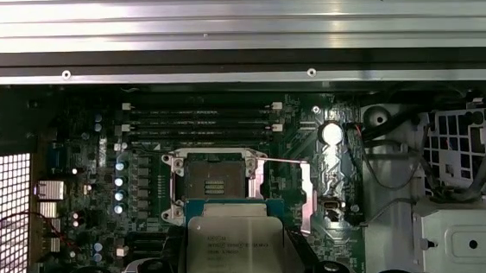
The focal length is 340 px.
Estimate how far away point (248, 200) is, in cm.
16.7
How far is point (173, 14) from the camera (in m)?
0.370
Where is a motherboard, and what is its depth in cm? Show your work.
Position in the image: (135, 153)
Edge pixels: (40, 181), (362, 183)
Apparent span = √((362 − 40)² + (183 − 181)²) = 322 px
Physical span ≈ 30.2 cm
Distance from the camera = focal length × physical span / apparent span = 340 × 30.2 / 322 = 31.9 cm
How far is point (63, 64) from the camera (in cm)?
19.3
